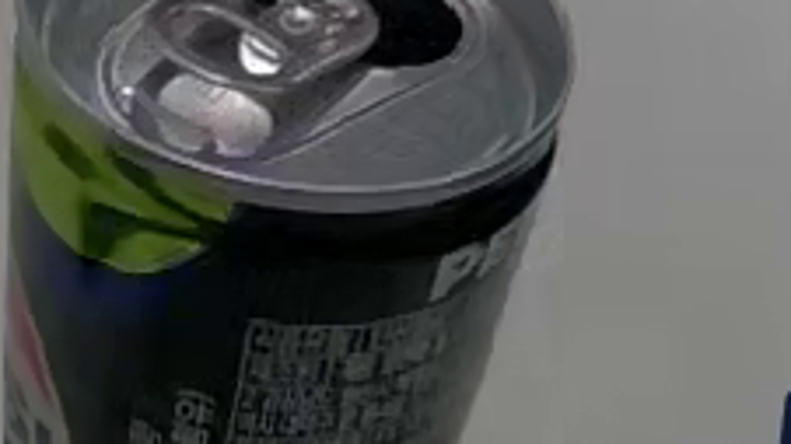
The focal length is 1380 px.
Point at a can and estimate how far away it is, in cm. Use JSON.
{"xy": [267, 211], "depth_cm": 11.1}
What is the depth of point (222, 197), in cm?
11.1
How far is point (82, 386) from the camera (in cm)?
13.2
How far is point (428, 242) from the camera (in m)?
0.116
